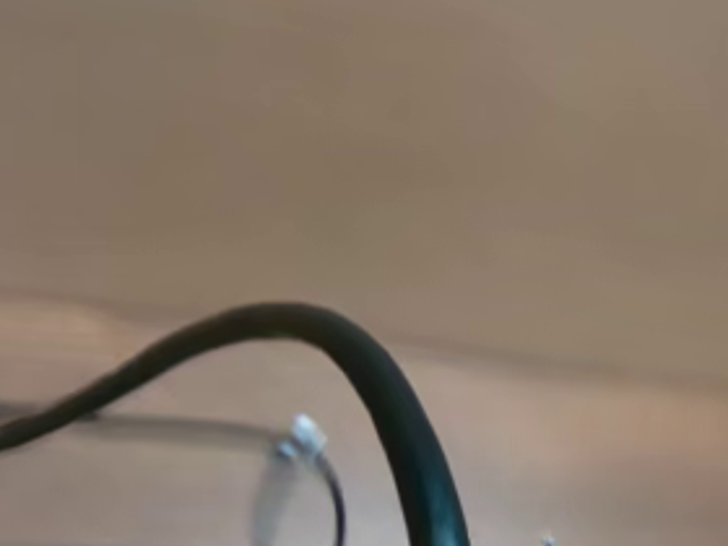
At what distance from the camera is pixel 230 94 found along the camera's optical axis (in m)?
0.446

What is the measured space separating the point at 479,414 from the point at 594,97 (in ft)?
0.891

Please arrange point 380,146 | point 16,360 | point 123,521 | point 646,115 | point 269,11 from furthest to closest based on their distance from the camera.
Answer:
point 16,360, point 123,521, point 380,146, point 646,115, point 269,11

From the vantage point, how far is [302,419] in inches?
23.19

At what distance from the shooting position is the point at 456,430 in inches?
23.81

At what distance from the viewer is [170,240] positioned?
54.8 cm

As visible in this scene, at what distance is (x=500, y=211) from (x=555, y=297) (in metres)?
0.103

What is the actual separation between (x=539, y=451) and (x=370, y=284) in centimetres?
17.8

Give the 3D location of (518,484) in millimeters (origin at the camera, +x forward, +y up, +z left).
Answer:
(589, -152, -111)

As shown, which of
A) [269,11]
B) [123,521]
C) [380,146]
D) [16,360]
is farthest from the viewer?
[16,360]

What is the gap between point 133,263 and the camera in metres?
0.568

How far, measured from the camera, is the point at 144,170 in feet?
1.625

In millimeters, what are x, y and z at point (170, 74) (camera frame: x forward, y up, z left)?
(437, 96, 93)

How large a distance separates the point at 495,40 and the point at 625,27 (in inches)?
2.42

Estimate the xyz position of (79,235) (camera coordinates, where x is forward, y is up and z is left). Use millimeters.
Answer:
(547, 22, 172)

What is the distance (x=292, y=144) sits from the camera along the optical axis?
47.3cm

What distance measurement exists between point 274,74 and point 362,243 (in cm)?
14.0

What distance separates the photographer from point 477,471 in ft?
1.936

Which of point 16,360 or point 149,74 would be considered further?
point 16,360

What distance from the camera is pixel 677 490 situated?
610mm

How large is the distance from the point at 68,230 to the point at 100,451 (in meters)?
0.139

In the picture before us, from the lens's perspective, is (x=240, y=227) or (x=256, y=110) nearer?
(x=256, y=110)

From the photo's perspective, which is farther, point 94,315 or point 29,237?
point 94,315
